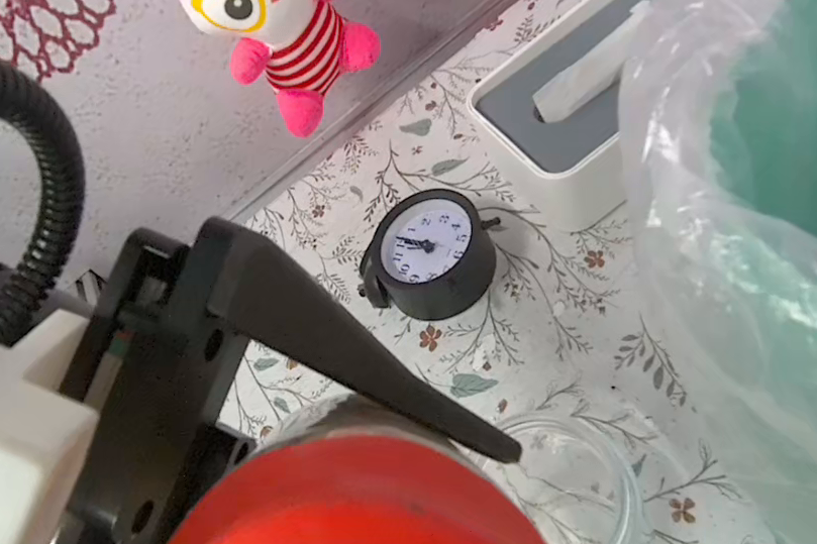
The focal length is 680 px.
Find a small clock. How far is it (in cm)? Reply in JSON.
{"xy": [430, 255], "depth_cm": 49.8}
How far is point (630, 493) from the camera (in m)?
0.388
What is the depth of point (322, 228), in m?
0.607
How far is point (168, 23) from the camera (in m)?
0.614
